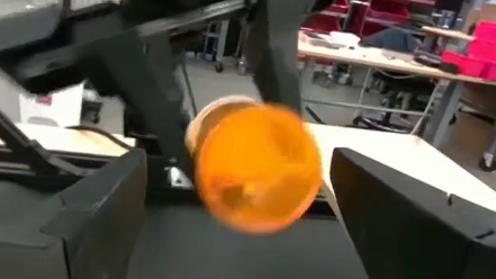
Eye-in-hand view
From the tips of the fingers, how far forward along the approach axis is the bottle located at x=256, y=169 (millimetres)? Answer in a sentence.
Along the tool axis, the bottle located at x=256, y=169 sits beyond the tool tip by 5 millimetres.
